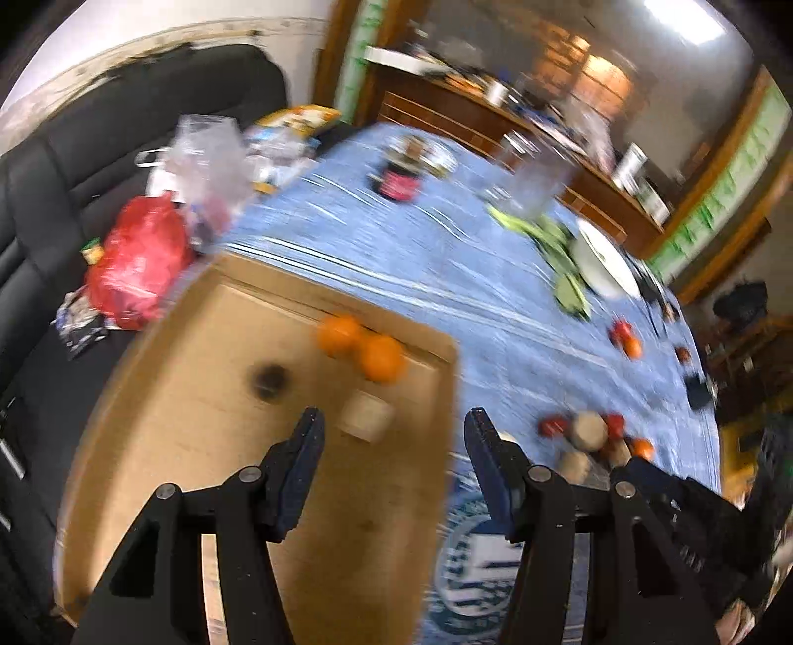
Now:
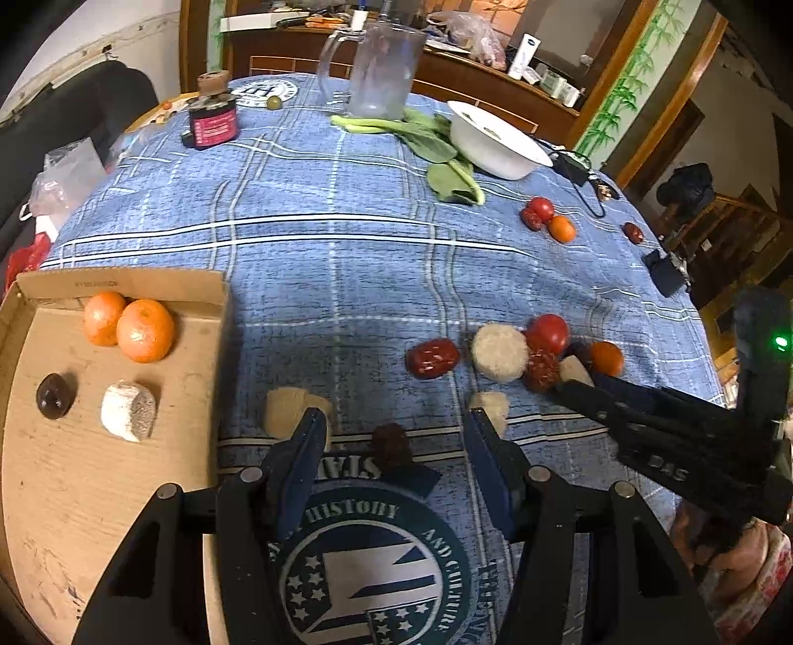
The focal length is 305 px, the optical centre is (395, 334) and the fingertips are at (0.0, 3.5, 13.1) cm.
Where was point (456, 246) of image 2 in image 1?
[571, 353]
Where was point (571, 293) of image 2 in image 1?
[630, 400]
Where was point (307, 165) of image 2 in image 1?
[481, 255]
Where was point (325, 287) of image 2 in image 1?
[498, 363]
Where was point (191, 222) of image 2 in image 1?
[406, 277]
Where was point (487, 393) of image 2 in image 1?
[576, 455]
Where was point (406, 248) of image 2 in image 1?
[546, 348]
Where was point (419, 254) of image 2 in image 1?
[551, 355]
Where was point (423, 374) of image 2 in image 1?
[548, 435]
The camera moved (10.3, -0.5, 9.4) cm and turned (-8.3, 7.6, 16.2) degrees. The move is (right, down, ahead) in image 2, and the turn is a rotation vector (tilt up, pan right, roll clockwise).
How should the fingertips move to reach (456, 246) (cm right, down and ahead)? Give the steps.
Match in image 1: (571, 353)
Lens distortion: too large to triangulate
Depth ≈ 21.1 cm
Right of the camera ≈ 4.4 cm
Down from the camera ≈ -6.4 cm
From the fingertips = (right, down, depth) − fingertips = (4.4, -6.4, 21.1) − (0.0, 3.5, 13.1) = (4.4, -9.9, 8.0) cm
Between the fingers? no
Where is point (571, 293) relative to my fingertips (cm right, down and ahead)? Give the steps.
Match in image 1: (630, 400)
Lens distortion: too large to triangulate
Depth ≈ 22.8 cm
Right of the camera ≈ 15.0 cm
Down from the camera ≈ -3.5 cm
From the fingertips = (right, down, depth) − fingertips = (15.0, -3.5, 22.8) − (0.0, 3.5, 13.1) = (15.0, -7.0, 9.7) cm
Between the fingers? no
